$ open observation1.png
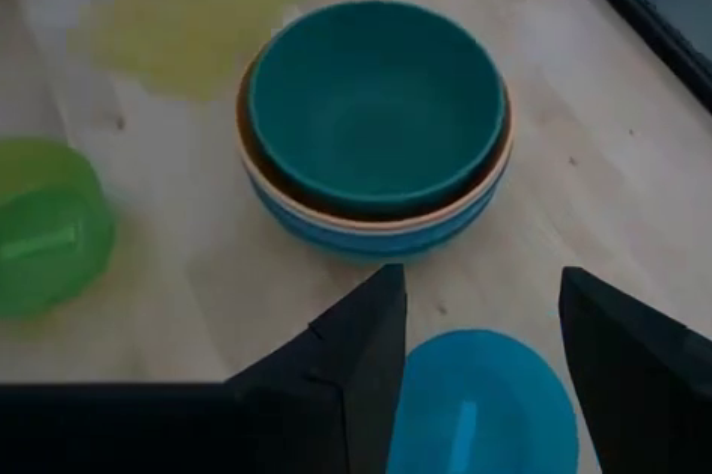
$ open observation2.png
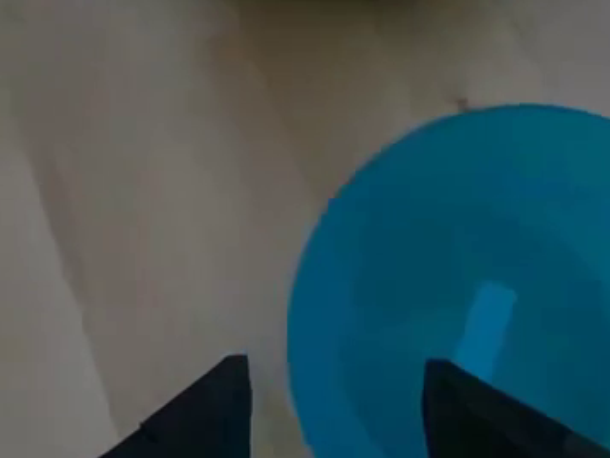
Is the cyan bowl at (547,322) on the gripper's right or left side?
Right
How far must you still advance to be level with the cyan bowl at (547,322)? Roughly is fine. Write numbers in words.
Six centimetres
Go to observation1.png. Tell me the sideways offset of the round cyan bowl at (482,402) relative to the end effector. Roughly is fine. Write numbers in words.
Right: two centimetres
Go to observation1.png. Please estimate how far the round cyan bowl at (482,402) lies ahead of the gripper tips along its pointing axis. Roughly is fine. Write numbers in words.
Sixteen centimetres
